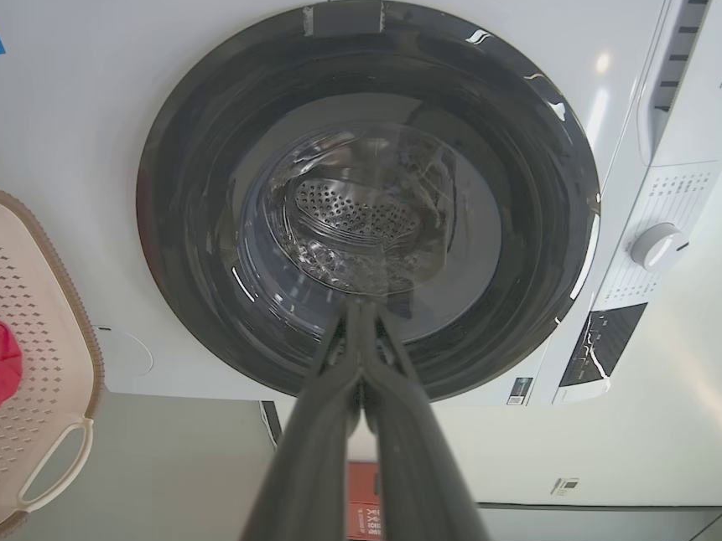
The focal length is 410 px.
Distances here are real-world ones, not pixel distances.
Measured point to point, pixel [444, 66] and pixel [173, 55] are 26 centimeters apart.
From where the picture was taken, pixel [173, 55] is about 38 centimeters away.
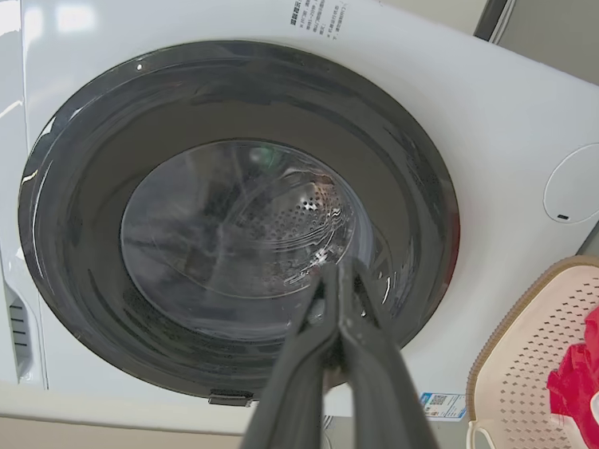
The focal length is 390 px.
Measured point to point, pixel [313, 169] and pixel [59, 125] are 26 centimeters apart.
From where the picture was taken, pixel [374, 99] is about 37 centimeters away.
